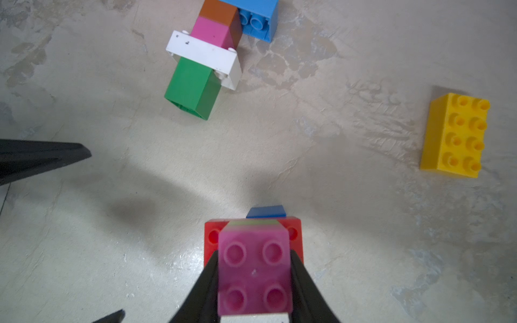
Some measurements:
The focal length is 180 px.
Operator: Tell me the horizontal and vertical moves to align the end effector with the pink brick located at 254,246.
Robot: left 0.1 cm, up 1.7 cm
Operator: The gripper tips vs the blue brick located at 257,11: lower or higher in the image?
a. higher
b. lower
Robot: b
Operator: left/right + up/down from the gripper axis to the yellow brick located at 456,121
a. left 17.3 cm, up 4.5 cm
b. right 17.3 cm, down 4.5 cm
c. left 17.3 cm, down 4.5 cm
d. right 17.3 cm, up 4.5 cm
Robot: d
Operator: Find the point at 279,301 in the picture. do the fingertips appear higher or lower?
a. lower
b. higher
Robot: b
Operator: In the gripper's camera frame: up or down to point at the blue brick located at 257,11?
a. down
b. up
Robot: b
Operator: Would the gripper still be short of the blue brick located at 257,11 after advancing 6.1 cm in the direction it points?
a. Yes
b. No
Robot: a
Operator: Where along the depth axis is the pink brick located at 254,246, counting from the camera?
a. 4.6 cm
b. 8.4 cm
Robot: b
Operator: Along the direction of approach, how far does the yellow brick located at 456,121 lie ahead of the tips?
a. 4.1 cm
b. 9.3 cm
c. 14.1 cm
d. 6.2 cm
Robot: b
